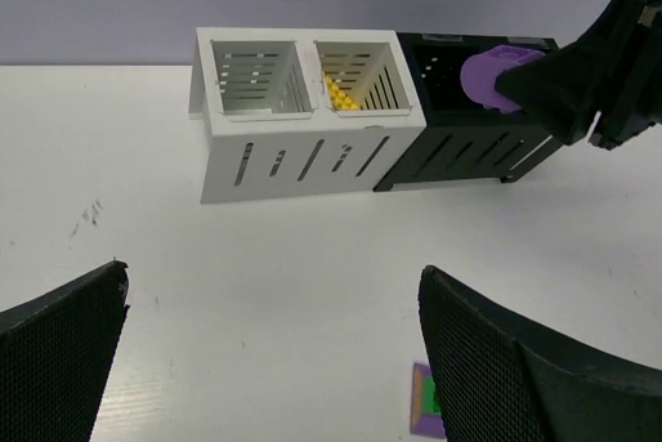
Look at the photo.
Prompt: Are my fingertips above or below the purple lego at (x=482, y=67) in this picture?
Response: Below

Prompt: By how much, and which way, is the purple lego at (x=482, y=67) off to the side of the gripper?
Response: Right 15.0 cm

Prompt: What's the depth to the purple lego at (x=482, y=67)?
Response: 38.7 cm

